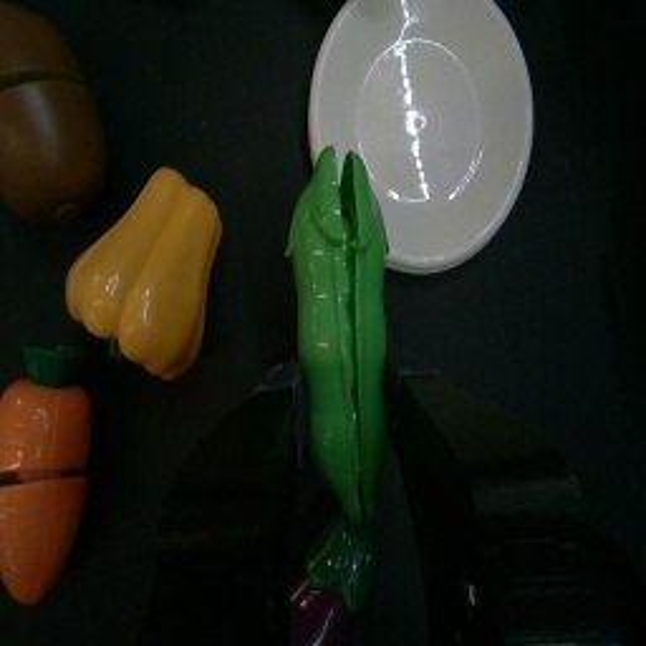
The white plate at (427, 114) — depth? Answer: 18.5 cm
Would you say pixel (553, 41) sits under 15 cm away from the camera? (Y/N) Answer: N
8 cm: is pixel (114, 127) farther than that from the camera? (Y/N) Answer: Y
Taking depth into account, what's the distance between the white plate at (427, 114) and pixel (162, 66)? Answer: 12.5 cm
